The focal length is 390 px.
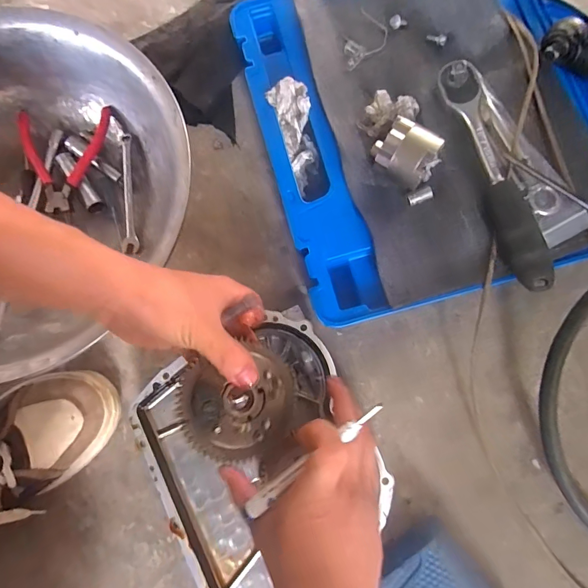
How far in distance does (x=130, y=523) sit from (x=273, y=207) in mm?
372

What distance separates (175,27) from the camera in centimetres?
51.3

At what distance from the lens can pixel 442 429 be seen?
0.402m

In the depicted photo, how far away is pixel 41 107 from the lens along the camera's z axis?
0.464m

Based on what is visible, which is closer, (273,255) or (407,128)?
(407,128)

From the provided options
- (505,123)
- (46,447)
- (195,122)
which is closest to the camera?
(46,447)

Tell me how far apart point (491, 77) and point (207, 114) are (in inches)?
12.65

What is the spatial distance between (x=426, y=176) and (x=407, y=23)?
193mm

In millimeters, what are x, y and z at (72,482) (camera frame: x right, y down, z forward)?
(-233, 198, 411)

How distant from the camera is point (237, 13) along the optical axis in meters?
0.461

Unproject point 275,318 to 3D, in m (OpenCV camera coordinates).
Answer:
(-0.019, 0.024, 0.387)

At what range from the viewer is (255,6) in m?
0.459

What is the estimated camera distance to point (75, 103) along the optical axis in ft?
1.537

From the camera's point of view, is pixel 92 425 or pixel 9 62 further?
pixel 9 62

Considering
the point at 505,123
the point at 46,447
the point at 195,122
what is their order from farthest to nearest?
1. the point at 195,122
2. the point at 505,123
3. the point at 46,447

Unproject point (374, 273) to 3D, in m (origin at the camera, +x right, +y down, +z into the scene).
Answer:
(0.084, -0.021, 0.406)

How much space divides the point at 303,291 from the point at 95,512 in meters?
0.320

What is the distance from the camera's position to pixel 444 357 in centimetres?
41.7

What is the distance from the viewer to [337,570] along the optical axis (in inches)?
9.38

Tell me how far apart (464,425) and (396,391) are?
0.074 m

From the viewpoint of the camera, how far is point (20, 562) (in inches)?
15.82

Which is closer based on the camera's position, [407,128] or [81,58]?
[407,128]

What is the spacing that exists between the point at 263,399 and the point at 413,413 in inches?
7.17
